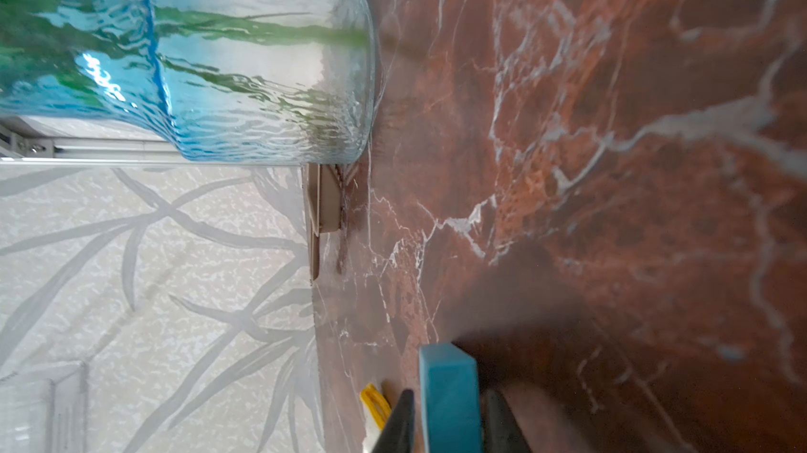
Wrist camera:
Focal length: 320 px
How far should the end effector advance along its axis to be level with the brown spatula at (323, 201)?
Around 22.4cm to go.
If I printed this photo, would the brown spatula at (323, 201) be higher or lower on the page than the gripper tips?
In the photo, the brown spatula at (323, 201) appears higher than the gripper tips.
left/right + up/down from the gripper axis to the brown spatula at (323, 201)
You'd move 12.4cm left and 3.8cm down.
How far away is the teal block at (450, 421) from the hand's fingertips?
Looks like 0.6cm.
